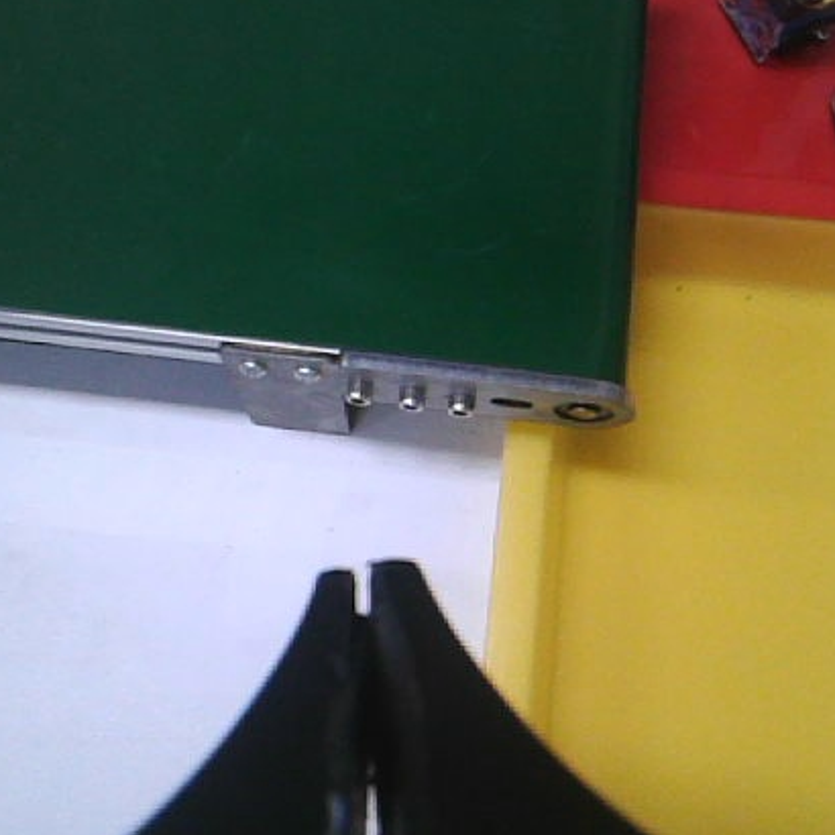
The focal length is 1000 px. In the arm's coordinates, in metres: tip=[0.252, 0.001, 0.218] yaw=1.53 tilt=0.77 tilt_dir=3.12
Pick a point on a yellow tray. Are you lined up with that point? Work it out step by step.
Yellow tray: at (754, 620)
Going straight down, the gripper lands at: (398, 745)
Offset right in the picture ≈ 0.110 m
Offset up in the picture ≈ 0.035 m
Picture right, in the arm's axes = (cos(yaw), sin(yaw)) = (cos(1.53), sin(1.53)) = (0.041, 0.999)
Picture up, in the arm's axes = (-sin(yaw), cos(yaw)) = (-0.999, 0.041)
Move = offset right × picture right + offset up × picture up = 0.110 × (0.041, 0.999) + 0.035 × (-0.999, 0.041) = (-0.030, 0.111) m
Target = tip + move = (0.252, 0.001) + (-0.030, 0.111) = (0.222, 0.112) m
Length of the move = √((-0.030)² + 0.111²) = 0.115 m
Lined up (within 0.02 m)? 0.115 ≥ 0.02, so no
